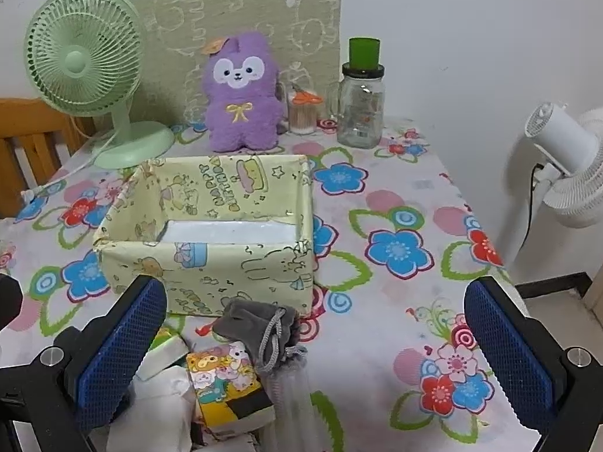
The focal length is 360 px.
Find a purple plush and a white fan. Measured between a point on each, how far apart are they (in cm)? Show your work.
Purple plush: at (241, 94), depth: about 59.5 cm
White fan: at (586, 167), depth: about 59.2 cm
Difference in the image plane: about 69.9 cm
Depth difference = 59.5 - 59.2 = 0.3 cm
Straight-line distance = sqrt(difference in the image plane^2 + depth difference^2) = sqrt(69.9^2 + 0.3^2) = 69.9 cm
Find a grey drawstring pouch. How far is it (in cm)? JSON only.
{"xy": [258, 322], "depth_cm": 25.3}
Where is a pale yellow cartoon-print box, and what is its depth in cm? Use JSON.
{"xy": [212, 273], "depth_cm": 28.3}
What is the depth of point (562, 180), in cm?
64.5
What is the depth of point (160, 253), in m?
0.269
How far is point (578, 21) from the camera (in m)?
0.635
